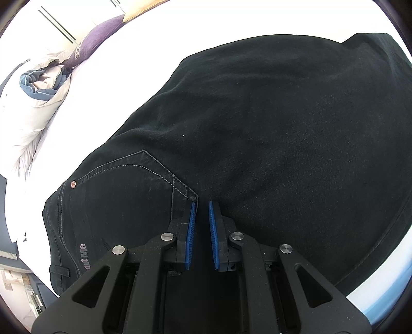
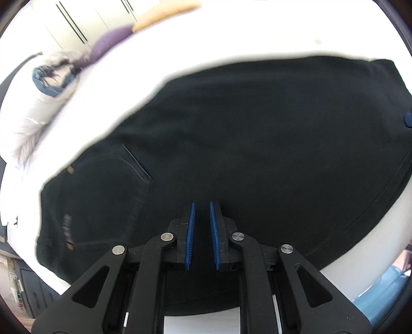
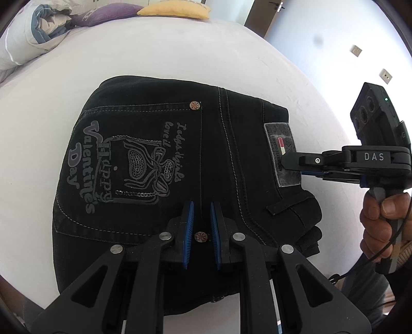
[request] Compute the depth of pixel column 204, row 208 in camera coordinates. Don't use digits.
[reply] one hundred twenty-four millimetres
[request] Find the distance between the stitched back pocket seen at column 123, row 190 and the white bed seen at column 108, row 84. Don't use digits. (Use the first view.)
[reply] three hundred three millimetres
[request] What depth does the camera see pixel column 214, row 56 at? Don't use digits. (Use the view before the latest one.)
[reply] two hundred ninety-one millimetres
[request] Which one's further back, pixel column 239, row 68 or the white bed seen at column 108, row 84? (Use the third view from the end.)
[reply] the white bed seen at column 108, row 84
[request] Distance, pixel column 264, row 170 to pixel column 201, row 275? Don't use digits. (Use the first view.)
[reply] ninety-two millimetres
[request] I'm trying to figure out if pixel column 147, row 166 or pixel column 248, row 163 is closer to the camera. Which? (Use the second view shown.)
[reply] pixel column 248, row 163
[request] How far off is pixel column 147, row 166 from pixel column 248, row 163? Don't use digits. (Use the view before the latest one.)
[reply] one hundred eight millimetres
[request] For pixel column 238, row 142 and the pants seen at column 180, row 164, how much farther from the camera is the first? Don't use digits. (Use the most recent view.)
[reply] twenty millimetres
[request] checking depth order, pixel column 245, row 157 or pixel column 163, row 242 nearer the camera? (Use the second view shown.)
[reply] pixel column 163, row 242
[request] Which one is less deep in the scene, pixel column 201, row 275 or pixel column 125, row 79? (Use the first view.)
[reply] pixel column 201, row 275
